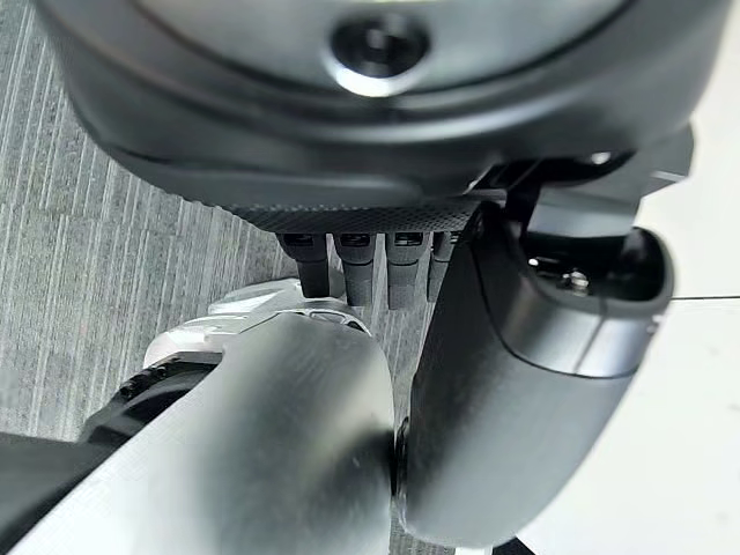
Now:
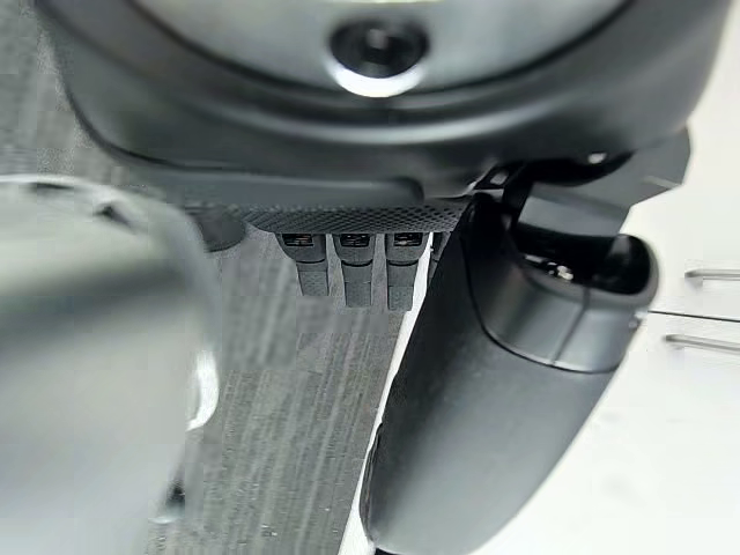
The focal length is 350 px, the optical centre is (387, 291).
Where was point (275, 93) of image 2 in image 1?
on the gripper
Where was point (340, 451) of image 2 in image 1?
hidden
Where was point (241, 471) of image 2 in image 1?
hidden
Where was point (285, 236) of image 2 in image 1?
on the gripper
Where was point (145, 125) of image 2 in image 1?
on the gripper
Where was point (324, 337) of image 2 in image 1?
hidden
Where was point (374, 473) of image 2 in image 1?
on the gripper
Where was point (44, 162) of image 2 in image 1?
[233, 244]
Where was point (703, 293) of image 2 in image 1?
out of view
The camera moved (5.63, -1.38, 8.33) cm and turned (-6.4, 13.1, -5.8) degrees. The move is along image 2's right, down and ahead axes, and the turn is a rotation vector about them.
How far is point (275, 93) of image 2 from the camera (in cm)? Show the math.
Match in image 1: it moves with the camera, so can't triangulate
Depth by eye: about 4.7 cm
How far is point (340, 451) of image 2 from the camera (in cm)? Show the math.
Match in image 1: hidden, so can't triangulate
Depth by eye: about 76.3 cm
